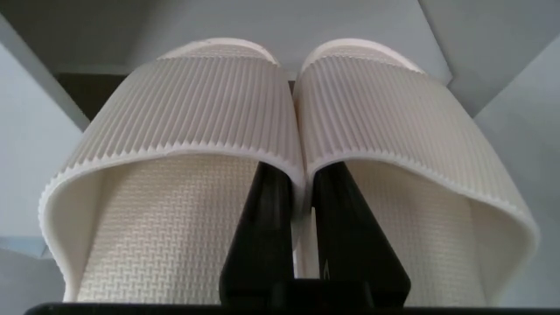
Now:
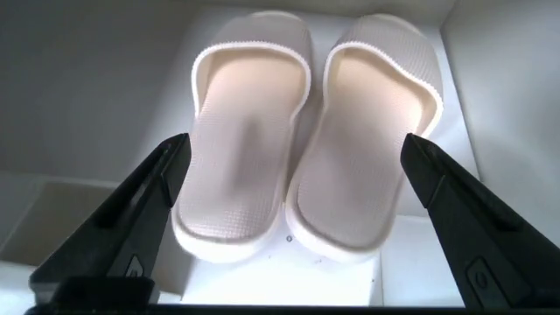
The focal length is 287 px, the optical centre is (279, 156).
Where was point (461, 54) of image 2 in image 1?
out of view
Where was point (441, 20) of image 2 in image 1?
out of view
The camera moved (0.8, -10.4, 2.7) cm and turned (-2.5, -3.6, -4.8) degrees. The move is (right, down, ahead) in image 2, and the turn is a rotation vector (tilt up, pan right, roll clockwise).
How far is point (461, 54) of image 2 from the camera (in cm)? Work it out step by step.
In image 1: out of view, so can't triangulate
Depth by eye ~ 27.0 cm
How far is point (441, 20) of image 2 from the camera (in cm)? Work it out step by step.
In image 1: out of view, so can't triangulate
Depth by eye ~ 30.3 cm
